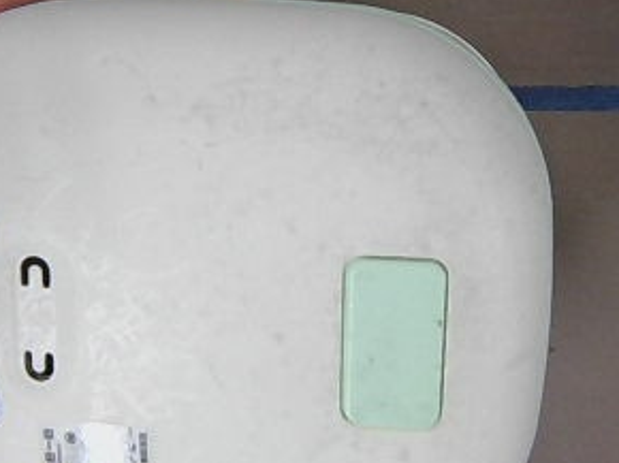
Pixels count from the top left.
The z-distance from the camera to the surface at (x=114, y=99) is 9.7 in.
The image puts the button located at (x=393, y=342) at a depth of 9.7 in.
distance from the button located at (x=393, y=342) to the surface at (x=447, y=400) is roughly 0.8 in
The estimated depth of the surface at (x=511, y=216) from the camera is 9.5 in.
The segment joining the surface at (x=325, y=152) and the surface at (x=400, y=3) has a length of 7.3 in.
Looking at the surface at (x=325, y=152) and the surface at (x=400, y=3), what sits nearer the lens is the surface at (x=325, y=152).
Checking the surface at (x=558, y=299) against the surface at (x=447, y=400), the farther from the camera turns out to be the surface at (x=558, y=299).
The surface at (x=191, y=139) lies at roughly 9.6 in from the camera.
